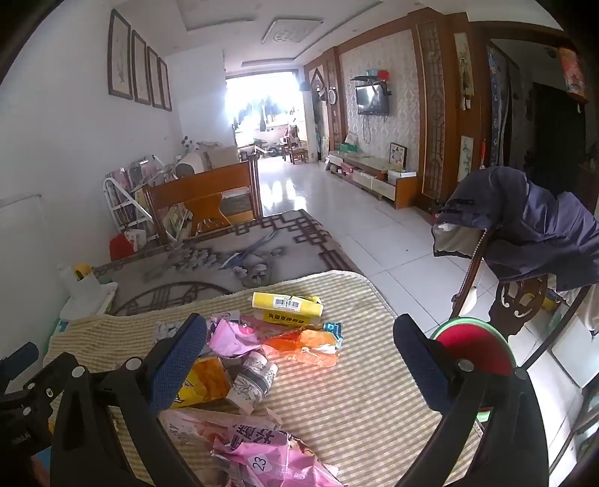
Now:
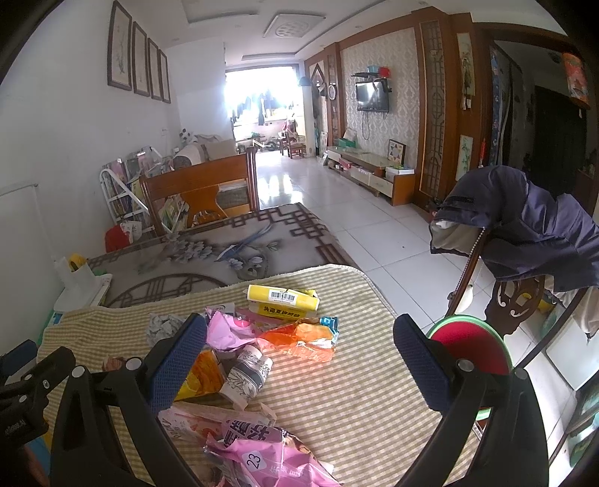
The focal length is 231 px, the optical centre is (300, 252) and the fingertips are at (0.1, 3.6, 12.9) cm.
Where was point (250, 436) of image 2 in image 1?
[256, 440]
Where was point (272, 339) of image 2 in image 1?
[277, 345]
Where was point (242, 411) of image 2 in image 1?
[248, 415]
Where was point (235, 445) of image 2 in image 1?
[241, 448]
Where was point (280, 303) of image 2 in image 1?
[285, 310]
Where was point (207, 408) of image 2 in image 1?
[214, 414]
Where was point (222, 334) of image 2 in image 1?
[228, 342]
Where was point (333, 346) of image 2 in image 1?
[336, 351]
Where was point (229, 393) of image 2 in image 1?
[235, 399]
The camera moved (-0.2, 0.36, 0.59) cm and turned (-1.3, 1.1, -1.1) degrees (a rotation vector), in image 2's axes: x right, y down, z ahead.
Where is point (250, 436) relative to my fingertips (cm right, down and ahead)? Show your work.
In image 1: (256, 440)
Lens distortion: too large to triangulate
Depth by eye ≈ 15.2 cm
Right of the camera ≈ -4.4 cm
Down from the camera ≈ 16.2 cm
Offset = (right, down, depth) - fingertips = (-4.4, 16.2, 15.2) - (0.1, 3.6, 12.9) = (-4.5, 12.6, 2.3) cm
Would closing now pinch that exact spot? no
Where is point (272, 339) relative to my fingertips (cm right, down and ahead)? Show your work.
In image 1: (277, 345)
Lens distortion: small
With the camera's turn undone = (277, 345) rotated by (1.3, -1.1, 1.1) degrees = (271, 339)
Parallax in x = 271 - 272 = -1 px, too small to triangulate
Depth by eye ≈ 26.7 cm
Right of the camera ≈ -3.4 cm
Down from the camera ≈ 10.6 cm
Offset = (right, down, depth) - fingertips = (-3.4, 10.6, 26.7) - (0.1, 3.6, 12.9) = (-3.5, 7.0, 13.8) cm
Would closing now pinch that exact spot? no
